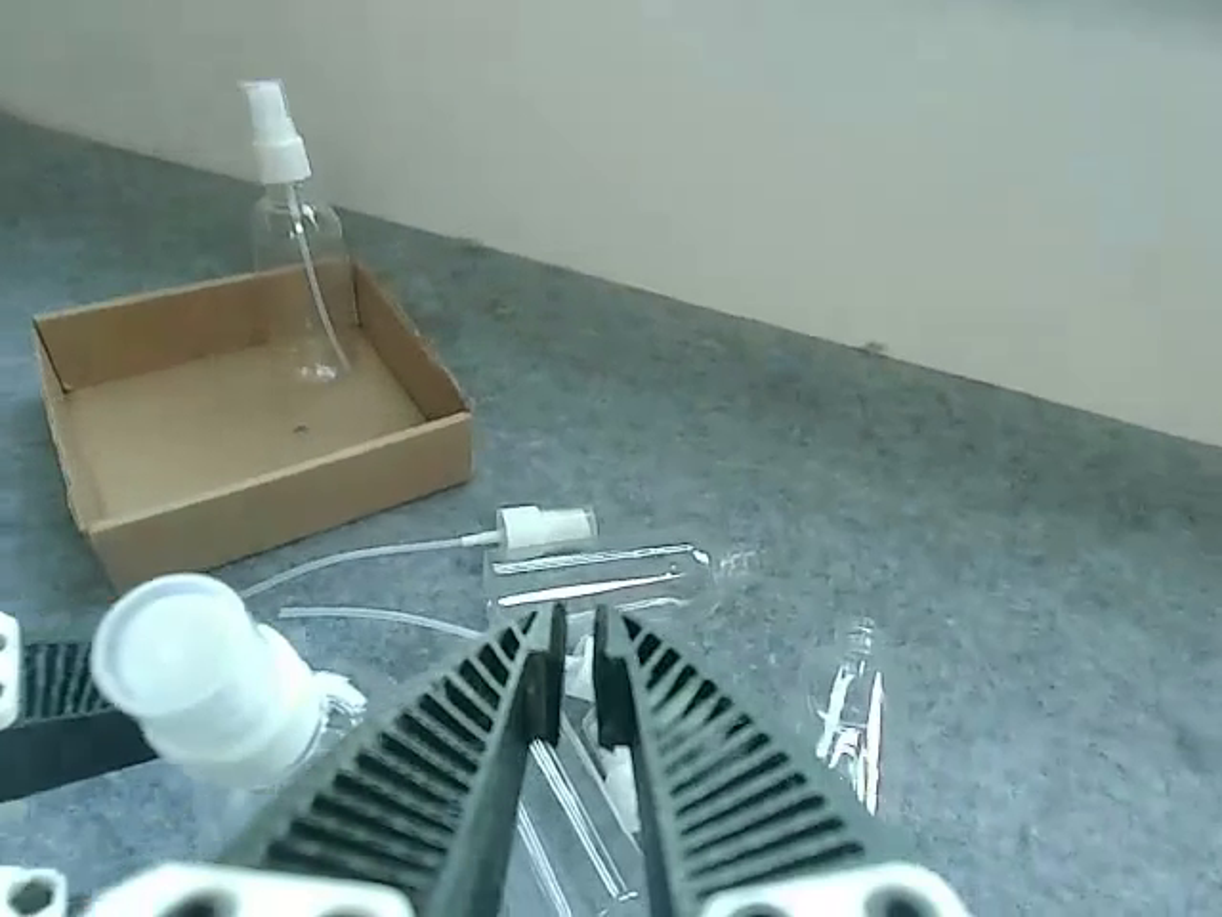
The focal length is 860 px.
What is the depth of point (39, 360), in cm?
38.3
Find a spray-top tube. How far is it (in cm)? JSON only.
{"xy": [277, 142], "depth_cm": 37.1}
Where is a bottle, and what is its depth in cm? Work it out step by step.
Location: (294, 228)
Edge pixels: (265, 81), (325, 380)
Apparent span = √((325 − 265)² + (380 − 81)²) = 305 px
Physical span ≈ 14.8 cm
Distance from the camera = focal length × physical span / apparent span = 860 × 14.8 / 305 = 41.7 cm
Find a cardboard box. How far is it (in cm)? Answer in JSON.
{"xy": [201, 459], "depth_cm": 40.2}
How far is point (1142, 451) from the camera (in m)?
0.480
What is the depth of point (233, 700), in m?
0.160
